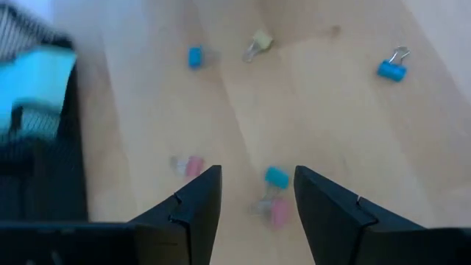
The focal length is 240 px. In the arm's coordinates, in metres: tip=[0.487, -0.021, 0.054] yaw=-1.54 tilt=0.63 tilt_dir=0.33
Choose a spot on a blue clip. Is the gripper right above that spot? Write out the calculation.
Blue clip: pixel (276, 177)
Going straight down, the gripper lands at: (269, 182)
Offset right in the image ≈ 0.005 m
Offset up in the image ≈ 0.003 m
Image right, in the arm's axes = (cos(yaw), sin(yaw)) = (cos(-1.54), sin(-1.54)) = (0.031, -1.000)
Image up, in the arm's axes = (-sin(yaw), cos(yaw)) = (1.000, 0.031)
Move = offset right · image right + offset up · image up = 0.005 · (0.031, -1.000) + 0.003 · (1.000, 0.031) = (0.003, -0.005) m
Target = tip + move = (0.487, -0.021) + (0.003, -0.005) = (0.490, -0.026) m
Length of the move = √(0.003² + (-0.005)²) = 0.006 m
Lined up (within 0.02 m)? 0.006 < 0.02, so yes
